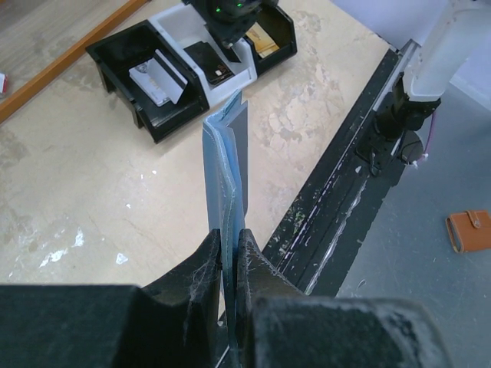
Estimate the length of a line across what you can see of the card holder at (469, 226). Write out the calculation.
Actual size ≈ 8.0 cm
Edge pixels: (467, 211), (471, 250)
Apparent size = sqrt((471 - 467)^2 + (250 - 211)^2) = 39 px
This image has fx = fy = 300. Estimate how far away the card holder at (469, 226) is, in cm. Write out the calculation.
Distance from the camera = focal length * actual size / apparent size = 300 * 8.0 / 39 = 61.5 cm
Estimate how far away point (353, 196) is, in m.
0.585
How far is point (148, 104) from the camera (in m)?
0.550
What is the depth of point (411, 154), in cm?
64.4
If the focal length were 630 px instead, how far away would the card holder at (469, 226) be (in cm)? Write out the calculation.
Distance from the camera = focal length * actual size / apparent size = 630 * 8.0 / 39 = 129.2 cm
